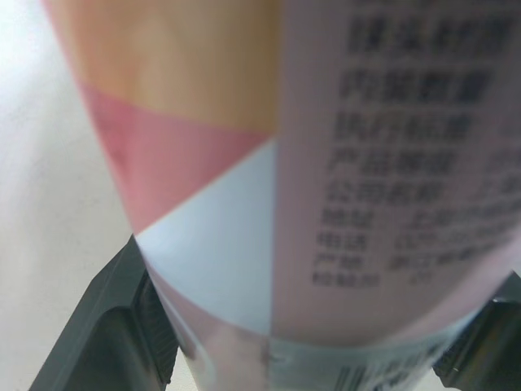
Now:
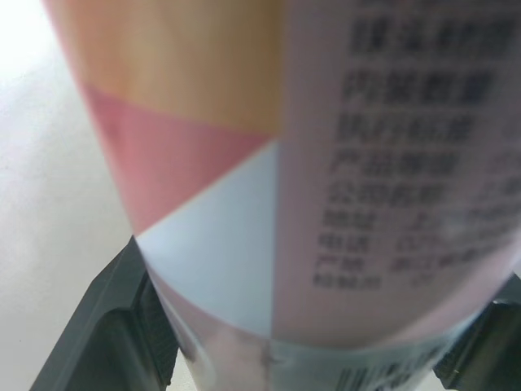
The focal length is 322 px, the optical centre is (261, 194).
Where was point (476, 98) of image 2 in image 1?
moved
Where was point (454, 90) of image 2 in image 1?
moved
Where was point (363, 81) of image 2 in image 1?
moved
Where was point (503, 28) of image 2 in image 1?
on the gripper
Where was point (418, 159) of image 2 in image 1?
moved
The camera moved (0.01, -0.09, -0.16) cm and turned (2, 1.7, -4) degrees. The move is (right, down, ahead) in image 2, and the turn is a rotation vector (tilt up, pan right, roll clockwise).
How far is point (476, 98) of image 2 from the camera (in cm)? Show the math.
Match in image 1: it moved, so can't triangulate
Depth ≈ 4.1 cm
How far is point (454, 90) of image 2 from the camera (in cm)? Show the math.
Match in image 1: it moved, so can't triangulate
Depth ≈ 4.0 cm
